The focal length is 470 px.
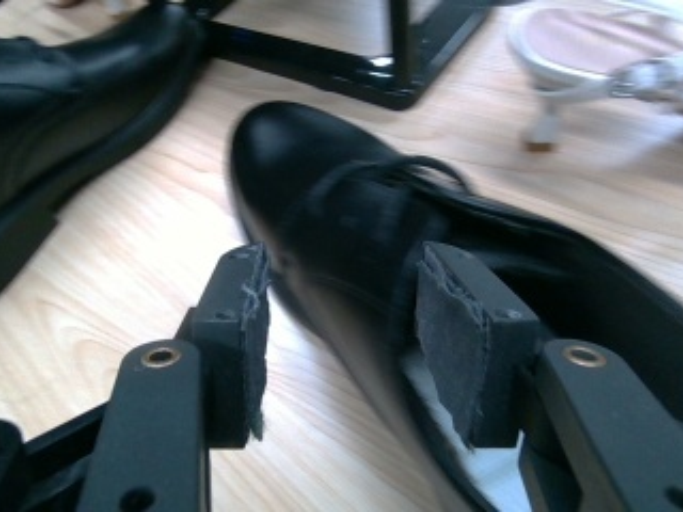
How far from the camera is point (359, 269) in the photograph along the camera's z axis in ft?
0.512

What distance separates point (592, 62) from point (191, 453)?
0.233 m

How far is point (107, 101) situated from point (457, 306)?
29.8 centimetres

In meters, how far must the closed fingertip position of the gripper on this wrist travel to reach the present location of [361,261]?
0.045

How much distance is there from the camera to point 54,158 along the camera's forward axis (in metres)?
0.280

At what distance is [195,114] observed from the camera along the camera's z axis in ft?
1.125

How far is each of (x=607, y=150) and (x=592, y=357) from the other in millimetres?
230

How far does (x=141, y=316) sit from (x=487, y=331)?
220 millimetres

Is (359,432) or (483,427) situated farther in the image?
(359,432)

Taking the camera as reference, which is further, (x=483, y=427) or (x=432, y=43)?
(x=432, y=43)

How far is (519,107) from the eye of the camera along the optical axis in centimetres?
29.0

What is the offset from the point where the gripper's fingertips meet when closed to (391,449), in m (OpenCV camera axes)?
(0.020, 0.073, 0.080)

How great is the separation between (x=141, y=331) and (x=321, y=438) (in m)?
0.114

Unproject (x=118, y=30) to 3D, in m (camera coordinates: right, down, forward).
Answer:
(-0.162, -0.163, 0.323)

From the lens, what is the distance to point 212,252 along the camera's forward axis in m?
0.265

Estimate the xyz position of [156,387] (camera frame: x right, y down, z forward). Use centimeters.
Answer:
(-2.5, 1.8, 6.1)

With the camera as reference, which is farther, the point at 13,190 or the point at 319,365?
the point at 13,190

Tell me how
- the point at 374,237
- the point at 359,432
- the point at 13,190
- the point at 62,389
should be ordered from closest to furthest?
the point at 374,237 → the point at 359,432 → the point at 62,389 → the point at 13,190

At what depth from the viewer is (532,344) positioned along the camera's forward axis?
0.074 m

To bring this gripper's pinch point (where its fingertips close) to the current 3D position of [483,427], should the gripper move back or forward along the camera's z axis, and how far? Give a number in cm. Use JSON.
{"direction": "back", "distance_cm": 3.4}

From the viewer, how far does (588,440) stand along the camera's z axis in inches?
2.21

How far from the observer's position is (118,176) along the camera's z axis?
31.8 cm

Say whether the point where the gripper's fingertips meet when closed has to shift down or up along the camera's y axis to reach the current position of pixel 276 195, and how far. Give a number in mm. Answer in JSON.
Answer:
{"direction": "up", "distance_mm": 33}

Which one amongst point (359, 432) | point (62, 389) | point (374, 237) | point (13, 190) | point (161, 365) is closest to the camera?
point (161, 365)

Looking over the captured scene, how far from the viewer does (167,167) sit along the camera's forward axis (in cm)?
31.4

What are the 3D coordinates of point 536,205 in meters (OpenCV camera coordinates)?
(0.101, -0.026, 0.249)

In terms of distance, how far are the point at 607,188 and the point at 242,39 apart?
0.283 meters
